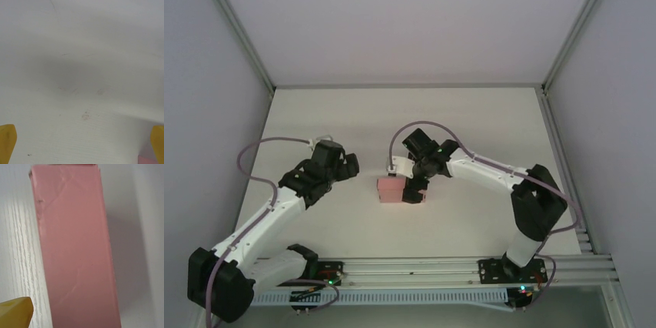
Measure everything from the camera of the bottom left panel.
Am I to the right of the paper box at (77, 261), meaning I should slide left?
Yes.
